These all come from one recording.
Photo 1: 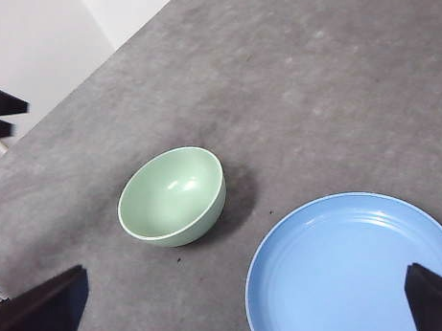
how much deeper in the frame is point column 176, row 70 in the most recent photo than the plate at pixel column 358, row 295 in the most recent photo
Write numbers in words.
Thirty-nine centimetres.
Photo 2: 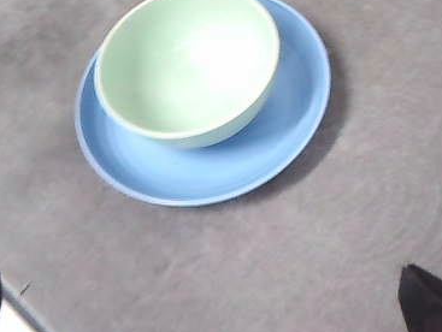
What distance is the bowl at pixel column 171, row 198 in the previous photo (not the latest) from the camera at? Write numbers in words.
Fifty-eight centimetres.
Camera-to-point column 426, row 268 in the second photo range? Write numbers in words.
Thirty-five centimetres.
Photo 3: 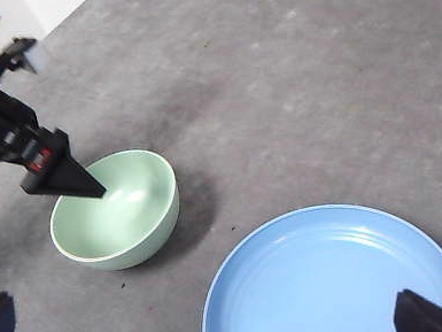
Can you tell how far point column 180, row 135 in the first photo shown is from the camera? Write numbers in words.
Sixty-six centimetres.
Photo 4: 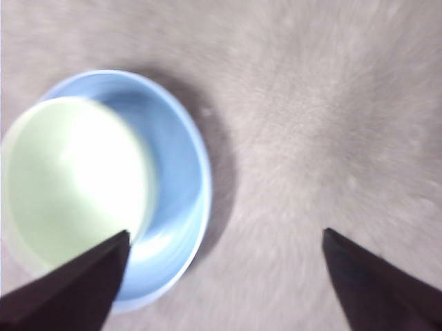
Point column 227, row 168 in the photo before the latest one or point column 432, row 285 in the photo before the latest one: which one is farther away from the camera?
Point column 227, row 168 in the photo before the latest one.
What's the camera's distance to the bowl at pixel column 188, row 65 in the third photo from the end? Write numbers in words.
Forty-four centimetres.
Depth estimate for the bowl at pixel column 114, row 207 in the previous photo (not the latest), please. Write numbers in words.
Fifty-seven centimetres.
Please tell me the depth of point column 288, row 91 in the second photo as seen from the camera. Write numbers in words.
Forty-one centimetres.
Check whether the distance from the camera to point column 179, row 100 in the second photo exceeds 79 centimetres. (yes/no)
No.
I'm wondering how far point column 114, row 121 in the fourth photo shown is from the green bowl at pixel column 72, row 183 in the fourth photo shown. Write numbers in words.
Nine centimetres.
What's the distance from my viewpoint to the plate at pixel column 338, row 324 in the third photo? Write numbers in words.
Forty-one centimetres.
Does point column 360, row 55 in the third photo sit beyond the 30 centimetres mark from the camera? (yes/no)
Yes.
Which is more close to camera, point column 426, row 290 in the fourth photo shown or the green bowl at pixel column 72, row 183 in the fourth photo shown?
Point column 426, row 290 in the fourth photo shown.
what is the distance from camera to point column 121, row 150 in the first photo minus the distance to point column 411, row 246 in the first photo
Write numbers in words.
Twenty-eight centimetres.
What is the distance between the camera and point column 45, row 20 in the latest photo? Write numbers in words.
Thirty centimetres.
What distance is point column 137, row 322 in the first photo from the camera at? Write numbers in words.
Forty-seven centimetres.
